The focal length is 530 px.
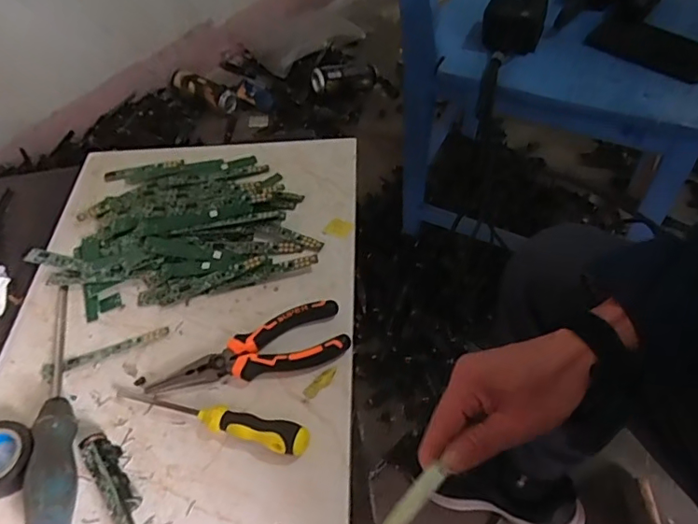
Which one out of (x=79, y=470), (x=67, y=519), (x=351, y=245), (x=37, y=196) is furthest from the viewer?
(x=37, y=196)

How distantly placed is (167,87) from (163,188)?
32.90 inches

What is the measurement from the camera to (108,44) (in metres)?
1.214

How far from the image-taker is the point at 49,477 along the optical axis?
0.375 metres

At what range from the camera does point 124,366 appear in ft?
1.489

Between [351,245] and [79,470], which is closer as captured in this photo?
[79,470]

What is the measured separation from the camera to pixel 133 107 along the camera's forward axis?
4.149 ft

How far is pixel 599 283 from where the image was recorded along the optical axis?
1.259ft

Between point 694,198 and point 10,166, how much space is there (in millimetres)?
1323

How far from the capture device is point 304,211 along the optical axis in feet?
1.791

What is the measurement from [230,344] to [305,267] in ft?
0.322

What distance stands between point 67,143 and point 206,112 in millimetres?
290

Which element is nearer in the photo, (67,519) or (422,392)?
(67,519)

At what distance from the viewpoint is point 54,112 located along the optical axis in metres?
1.199

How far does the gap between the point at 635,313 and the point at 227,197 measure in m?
0.385

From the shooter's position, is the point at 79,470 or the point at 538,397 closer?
the point at 538,397

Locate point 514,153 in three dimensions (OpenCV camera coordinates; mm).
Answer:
(335, -216, 1048)

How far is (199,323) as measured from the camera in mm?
477

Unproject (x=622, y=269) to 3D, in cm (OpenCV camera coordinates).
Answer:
(20.3, 0.5, 37.1)

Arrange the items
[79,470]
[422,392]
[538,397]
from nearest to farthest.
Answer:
[538,397], [79,470], [422,392]

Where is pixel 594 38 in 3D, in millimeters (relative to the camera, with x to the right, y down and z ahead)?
(304, -275, 641)

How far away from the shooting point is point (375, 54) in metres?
1.297

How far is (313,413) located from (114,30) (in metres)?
1.091
